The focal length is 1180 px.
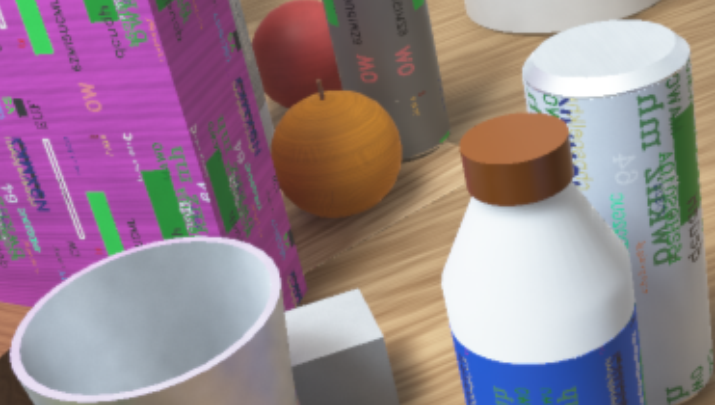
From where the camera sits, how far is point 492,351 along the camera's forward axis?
335 mm

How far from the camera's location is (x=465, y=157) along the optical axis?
32.3 centimetres

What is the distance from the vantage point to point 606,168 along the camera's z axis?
377 mm

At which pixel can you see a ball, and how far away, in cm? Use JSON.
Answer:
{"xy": [295, 53], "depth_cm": 67.9}

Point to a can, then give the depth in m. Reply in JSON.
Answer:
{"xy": [380, 14], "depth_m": 0.593}

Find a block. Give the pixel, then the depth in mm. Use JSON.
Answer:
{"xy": [340, 365], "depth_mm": 440}

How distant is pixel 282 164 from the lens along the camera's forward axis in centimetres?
57.5

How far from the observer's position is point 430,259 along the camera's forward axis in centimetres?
54.9
